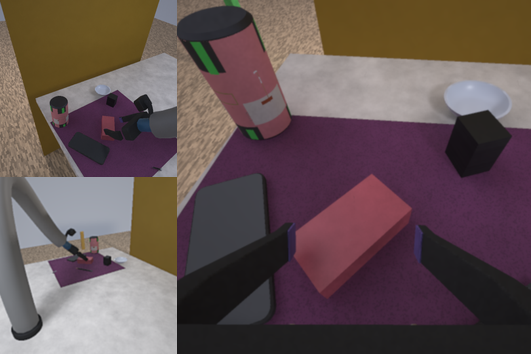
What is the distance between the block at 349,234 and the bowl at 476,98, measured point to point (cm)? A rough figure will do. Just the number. 25
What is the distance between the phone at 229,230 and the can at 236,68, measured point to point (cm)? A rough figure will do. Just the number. 15
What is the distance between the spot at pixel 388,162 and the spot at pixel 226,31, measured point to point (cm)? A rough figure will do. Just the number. 19
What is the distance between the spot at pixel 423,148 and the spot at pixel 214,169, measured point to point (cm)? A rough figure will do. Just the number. 24
